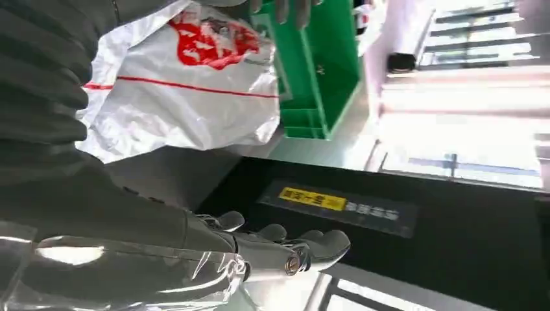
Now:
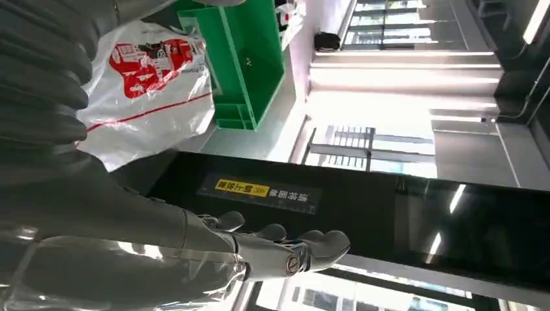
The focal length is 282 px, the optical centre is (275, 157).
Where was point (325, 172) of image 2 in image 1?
[418, 183]
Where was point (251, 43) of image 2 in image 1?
[324, 49]
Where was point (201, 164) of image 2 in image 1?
[265, 170]
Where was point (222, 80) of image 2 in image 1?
[293, 83]
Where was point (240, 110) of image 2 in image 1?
[311, 116]
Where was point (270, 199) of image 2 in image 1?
[347, 215]
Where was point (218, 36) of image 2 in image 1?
[291, 33]
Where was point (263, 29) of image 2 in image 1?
[338, 31]
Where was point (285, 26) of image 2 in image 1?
[362, 29]
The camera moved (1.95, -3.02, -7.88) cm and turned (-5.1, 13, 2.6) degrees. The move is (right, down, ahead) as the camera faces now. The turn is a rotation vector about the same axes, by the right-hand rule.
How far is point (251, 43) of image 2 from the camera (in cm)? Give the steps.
Match in image 1: (324, 49)
Lens distortion: small
Without the rotation = (324, 49) rotated by (5.1, -13, -2.6) degrees = (254, 20)
Disparity in y = 20 − 43 = -23 px
Pixels from centre = 20 − 157 = -137 px
Depth = (focal length × move down − pixels from centre × move ahead) ÷ disparity = (282 × (-3.02) − (-137) × (-7.88)) ÷ (-23) = (-851.64 − 1079.56) ÷ (-23) = -1931.2 ÷ (-23) = 84.0 cm
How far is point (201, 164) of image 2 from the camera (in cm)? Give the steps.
Match in image 1: (265, 170)
Lens distortion: small
Without the rotation = (265, 170) rotated by (5.1, -13, -2.6) degrees = (199, 147)
Disparity in y = 147 − 164 = -17 px
Pixels from centre = 147 − 157 = -10 px
Depth = (focal length × move down − pixels from centre × move ahead) ÷ disparity = (282 × (-3.02) − (-10) × (-7.88)) ÷ (-17) = (-851.64 − 78.8) ÷ (-17) = -930.44 ÷ (-17) = 54.7 cm
